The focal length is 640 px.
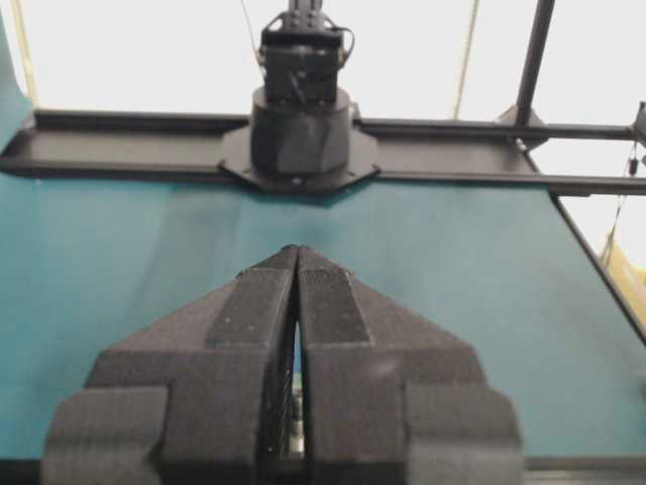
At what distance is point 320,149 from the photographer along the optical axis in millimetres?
716

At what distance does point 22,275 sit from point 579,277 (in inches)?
20.80

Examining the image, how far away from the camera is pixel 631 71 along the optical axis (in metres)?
1.366

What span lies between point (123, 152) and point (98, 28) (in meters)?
0.645

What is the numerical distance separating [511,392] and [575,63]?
1097 millimetres

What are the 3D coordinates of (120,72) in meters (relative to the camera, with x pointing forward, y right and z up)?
(1.391, -0.415, 0.361)

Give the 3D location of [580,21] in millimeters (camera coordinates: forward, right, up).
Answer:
(1326, 559, 451)

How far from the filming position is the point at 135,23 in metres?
1.336

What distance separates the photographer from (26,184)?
2.489 ft

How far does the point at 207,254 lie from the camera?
0.638 m

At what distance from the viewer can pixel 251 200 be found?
0.729m

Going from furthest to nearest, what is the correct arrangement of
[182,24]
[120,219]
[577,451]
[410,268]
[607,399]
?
1. [182,24]
2. [120,219]
3. [410,268]
4. [607,399]
5. [577,451]

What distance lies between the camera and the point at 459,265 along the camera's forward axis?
62.7 cm

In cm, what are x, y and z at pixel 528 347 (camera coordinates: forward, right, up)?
(52.7, 17.8, -8.9)

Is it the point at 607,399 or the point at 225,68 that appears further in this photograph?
the point at 225,68

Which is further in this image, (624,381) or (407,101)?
(407,101)

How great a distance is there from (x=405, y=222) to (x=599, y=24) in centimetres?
91.1

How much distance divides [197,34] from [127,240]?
811mm

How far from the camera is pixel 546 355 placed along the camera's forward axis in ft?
1.702

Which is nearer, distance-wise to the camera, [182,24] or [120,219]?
[120,219]

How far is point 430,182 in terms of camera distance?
2.536ft

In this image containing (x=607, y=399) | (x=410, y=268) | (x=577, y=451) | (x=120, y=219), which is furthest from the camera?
(x=120, y=219)

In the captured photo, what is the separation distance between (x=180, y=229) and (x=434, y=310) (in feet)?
0.916
